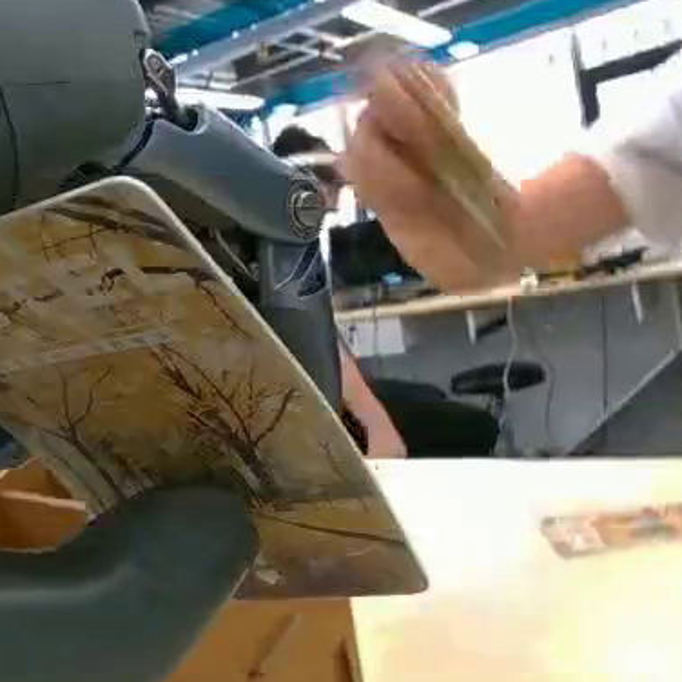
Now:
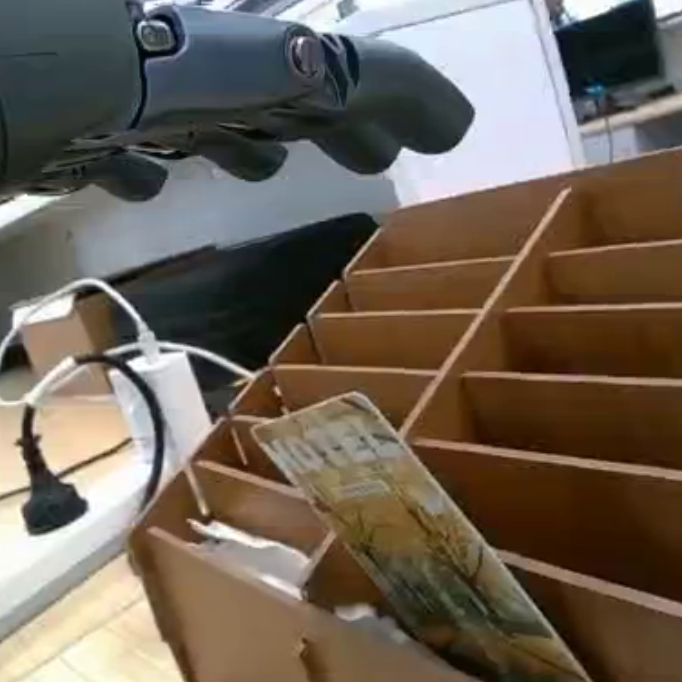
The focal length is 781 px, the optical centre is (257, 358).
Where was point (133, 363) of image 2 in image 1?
out of view
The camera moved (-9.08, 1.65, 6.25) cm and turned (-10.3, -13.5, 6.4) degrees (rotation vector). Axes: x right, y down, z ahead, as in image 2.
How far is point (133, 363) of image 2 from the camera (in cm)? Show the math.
Same point in image 1: out of view, so can't triangulate
Depth ≈ 46.4 cm
